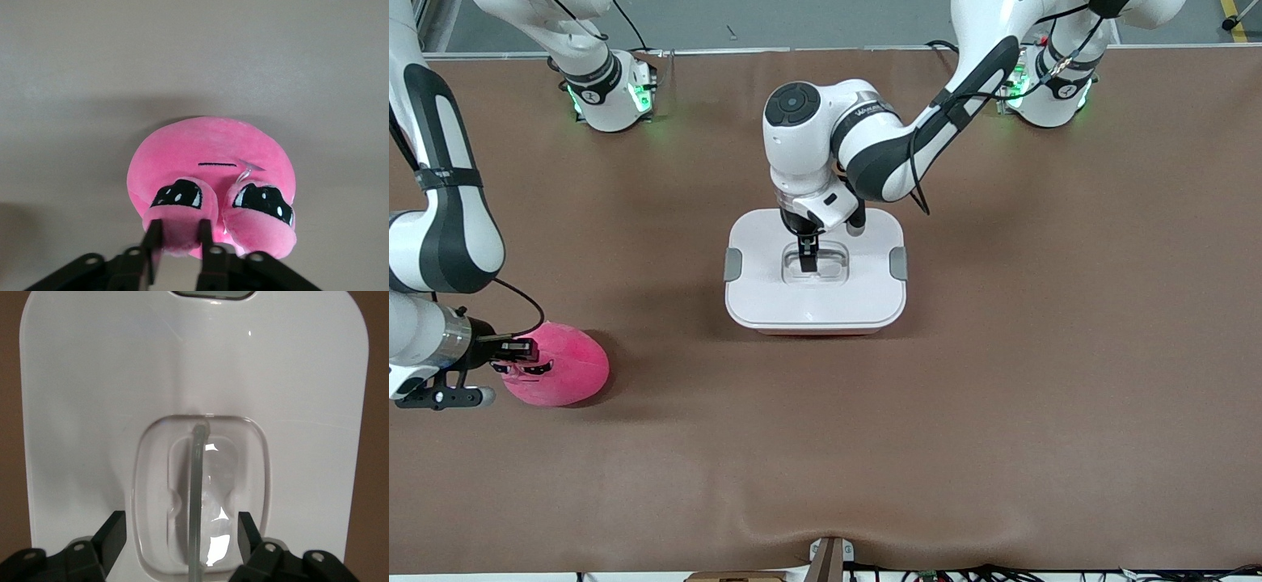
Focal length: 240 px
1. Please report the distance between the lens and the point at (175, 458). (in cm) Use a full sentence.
From where the picture was taken, the point at (175, 458) is about 16.1 centimeters away.
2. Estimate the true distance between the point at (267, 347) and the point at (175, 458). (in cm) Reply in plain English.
Straight-line distance, the point at (267, 347) to the point at (175, 458): 9.6 centimeters.
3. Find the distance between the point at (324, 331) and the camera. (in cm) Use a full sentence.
Looking through the camera, the point at (324, 331) is about 15.6 centimeters away.
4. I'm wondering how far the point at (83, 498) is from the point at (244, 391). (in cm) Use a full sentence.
distance from the point at (244, 391) to the point at (83, 498) is roughly 13.1 centimeters
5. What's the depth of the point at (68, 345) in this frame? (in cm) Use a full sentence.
The range from the camera to the point at (68, 345) is 14.3 centimeters.
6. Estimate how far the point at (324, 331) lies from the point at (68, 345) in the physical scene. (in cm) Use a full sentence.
The real-world distance between the point at (68, 345) and the point at (324, 331) is approximately 16.5 centimeters.
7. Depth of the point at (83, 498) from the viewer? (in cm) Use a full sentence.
From the viewpoint of this photo, the point at (83, 498) is 15.9 centimeters away.
